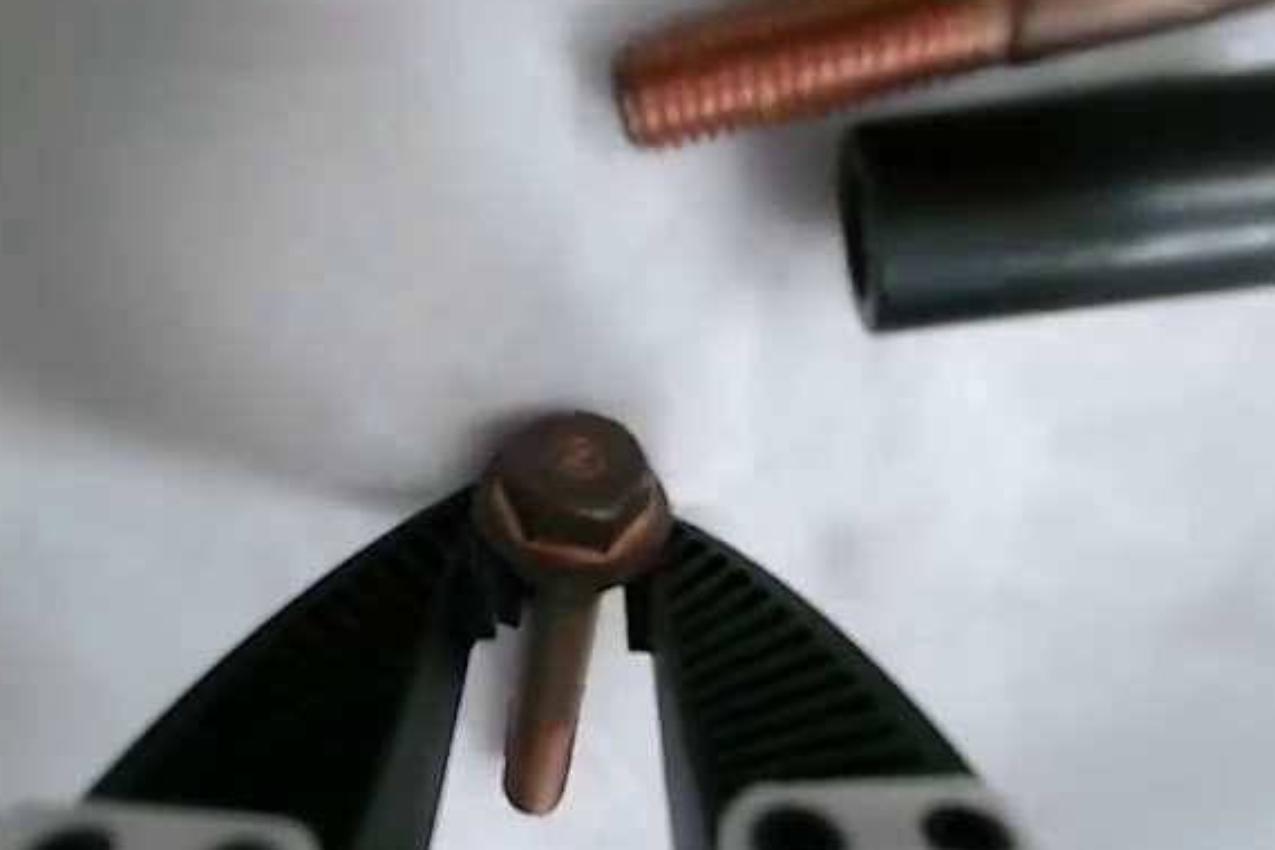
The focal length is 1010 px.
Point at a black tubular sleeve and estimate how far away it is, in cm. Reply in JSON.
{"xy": [1068, 195], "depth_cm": 8.1}
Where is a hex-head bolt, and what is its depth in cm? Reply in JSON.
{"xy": [571, 493], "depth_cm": 10.8}
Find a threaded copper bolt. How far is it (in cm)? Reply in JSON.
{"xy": [822, 50], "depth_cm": 8.2}
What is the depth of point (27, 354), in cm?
11.3
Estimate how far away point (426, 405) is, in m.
0.116
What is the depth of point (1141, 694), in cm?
14.2
